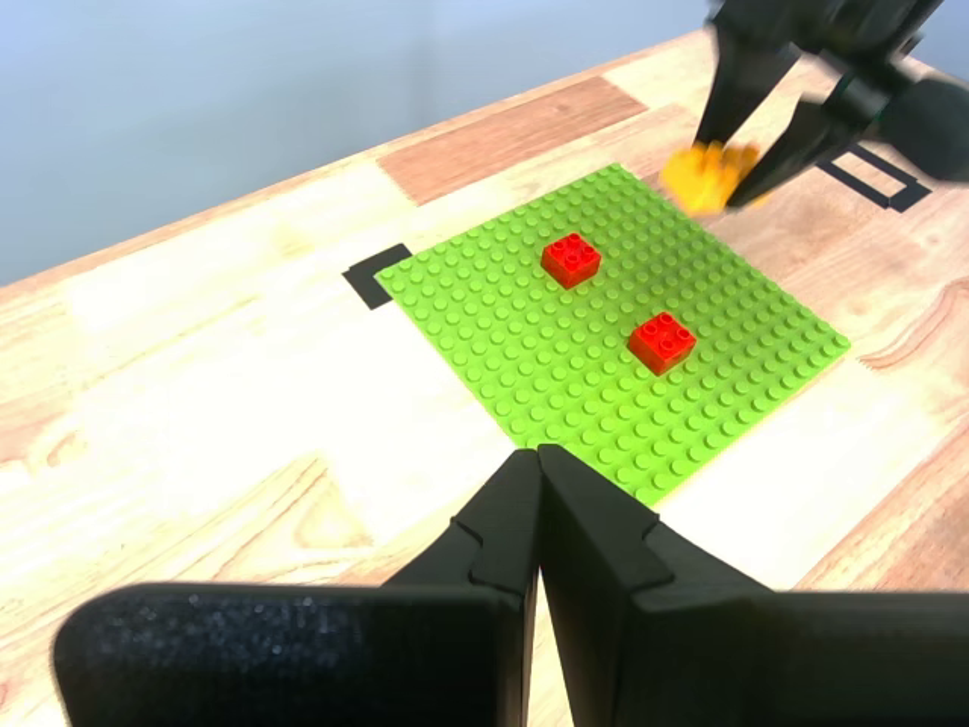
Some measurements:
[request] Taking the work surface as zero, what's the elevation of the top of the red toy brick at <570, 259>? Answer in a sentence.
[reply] The top of the red toy brick at <570, 259> is 0.022 m above the work surface.
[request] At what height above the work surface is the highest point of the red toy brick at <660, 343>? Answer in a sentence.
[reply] Measured up from the work surface, the highest point of the red toy brick at <660, 343> is at 0.023 m.
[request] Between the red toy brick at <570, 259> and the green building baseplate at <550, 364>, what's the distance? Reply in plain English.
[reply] Straight-line distance, the red toy brick at <570, 259> to the green building baseplate at <550, 364>: 0.089 m.
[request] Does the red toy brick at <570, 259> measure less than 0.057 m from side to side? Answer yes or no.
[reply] yes
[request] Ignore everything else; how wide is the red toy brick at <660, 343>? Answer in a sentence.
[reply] The real-world width of the red toy brick at <660, 343> is close to 0.035 m.
